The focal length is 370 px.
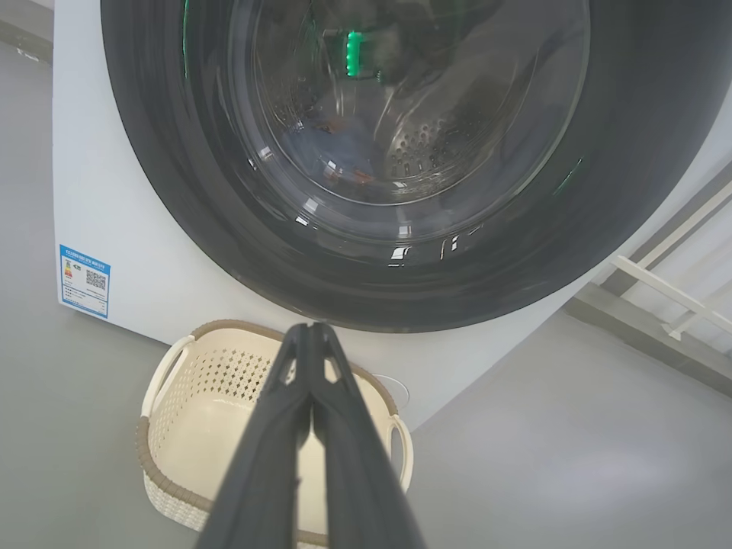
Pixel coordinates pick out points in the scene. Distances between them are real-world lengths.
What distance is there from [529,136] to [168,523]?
0.549 metres

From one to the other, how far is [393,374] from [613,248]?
0.309m

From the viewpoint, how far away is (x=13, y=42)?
914mm

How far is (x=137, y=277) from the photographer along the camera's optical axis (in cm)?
45.2

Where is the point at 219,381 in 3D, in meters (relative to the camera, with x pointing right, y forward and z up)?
(-0.212, 0.517, -0.158)

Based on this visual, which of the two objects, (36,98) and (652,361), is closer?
(36,98)

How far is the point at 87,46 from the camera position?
30.8 cm

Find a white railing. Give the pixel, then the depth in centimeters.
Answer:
[711,305], 166.3 centimeters

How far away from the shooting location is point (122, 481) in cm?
39.0

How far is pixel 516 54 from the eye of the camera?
0.321 meters

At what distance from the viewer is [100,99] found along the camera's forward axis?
1.091ft

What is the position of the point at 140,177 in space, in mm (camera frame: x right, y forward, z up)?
(-237, 375, 103)

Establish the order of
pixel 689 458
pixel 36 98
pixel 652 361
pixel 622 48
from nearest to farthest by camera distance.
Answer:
1. pixel 622 48
2. pixel 36 98
3. pixel 689 458
4. pixel 652 361

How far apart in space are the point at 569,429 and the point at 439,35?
3.077ft

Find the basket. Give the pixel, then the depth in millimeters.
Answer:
(184,415), 481 millimeters

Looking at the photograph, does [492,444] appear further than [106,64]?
Yes

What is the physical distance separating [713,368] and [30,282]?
2.276 metres

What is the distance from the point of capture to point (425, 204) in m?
0.399

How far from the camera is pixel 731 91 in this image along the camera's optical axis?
33.3cm
